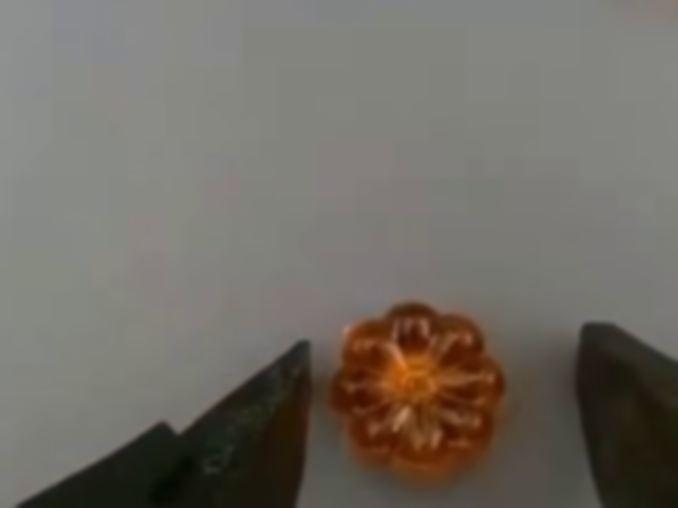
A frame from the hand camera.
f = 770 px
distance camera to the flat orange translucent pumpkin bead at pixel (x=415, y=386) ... 10.6 cm.
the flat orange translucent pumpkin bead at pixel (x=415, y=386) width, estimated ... 2.3 cm.
